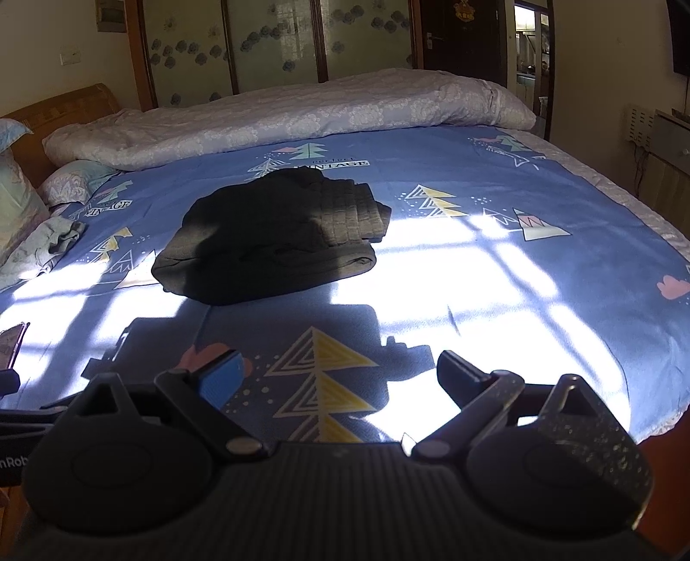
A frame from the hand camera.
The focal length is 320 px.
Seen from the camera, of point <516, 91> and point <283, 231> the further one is point <516, 91>.
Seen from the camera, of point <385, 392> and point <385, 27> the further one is point <385, 27>.
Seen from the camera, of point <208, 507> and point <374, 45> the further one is point <374, 45>.
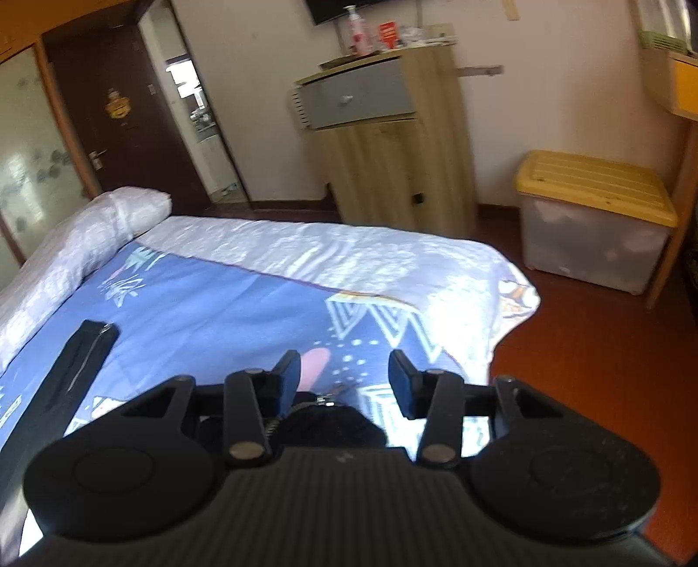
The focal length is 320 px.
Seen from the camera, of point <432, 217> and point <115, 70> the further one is point <115, 70>.
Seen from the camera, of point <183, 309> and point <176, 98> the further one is point <176, 98>.
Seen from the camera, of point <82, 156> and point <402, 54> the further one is point <82, 156>.
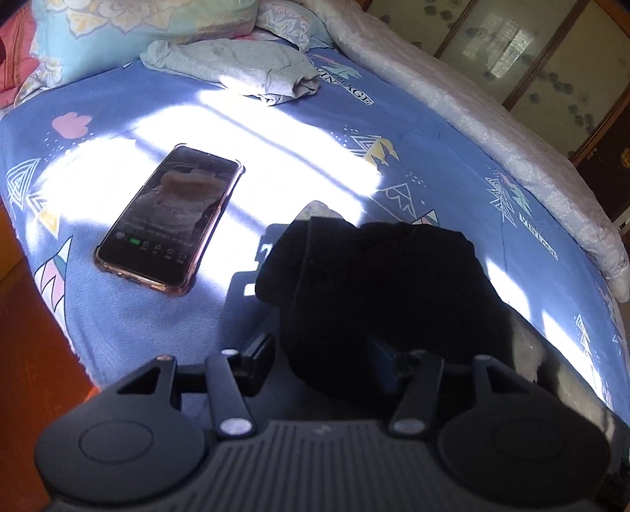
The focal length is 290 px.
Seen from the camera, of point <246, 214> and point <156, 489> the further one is point <246, 214>.
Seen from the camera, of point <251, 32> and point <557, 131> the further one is point <557, 131>.
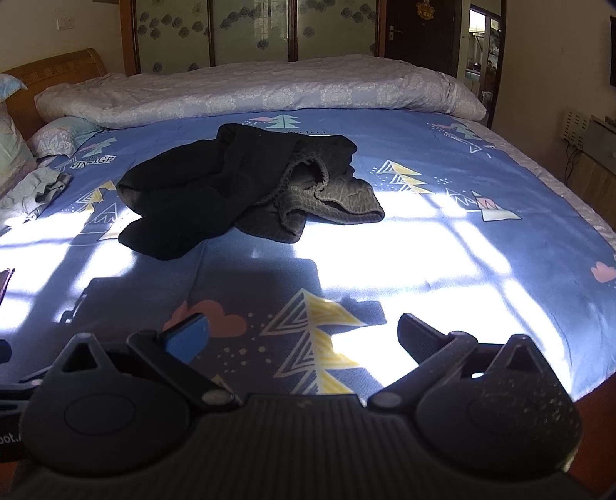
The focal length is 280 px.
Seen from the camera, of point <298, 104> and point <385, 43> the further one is point <385, 43>.
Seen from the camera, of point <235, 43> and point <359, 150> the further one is point <235, 43>.
